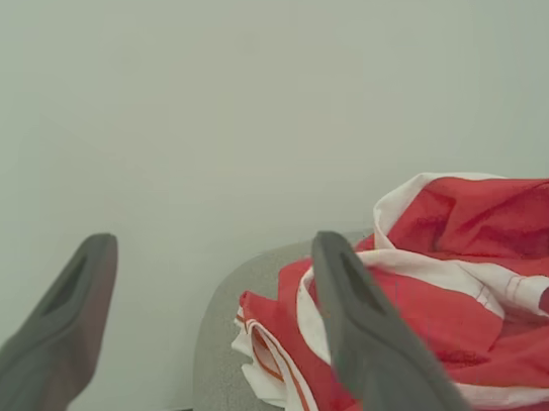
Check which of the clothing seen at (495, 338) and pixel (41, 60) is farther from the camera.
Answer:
pixel (41, 60)
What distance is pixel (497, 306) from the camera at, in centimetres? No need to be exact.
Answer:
28 centimetres
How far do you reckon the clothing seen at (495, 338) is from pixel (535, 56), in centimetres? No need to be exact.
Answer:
35 centimetres
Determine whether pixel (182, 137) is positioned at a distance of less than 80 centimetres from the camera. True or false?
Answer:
true
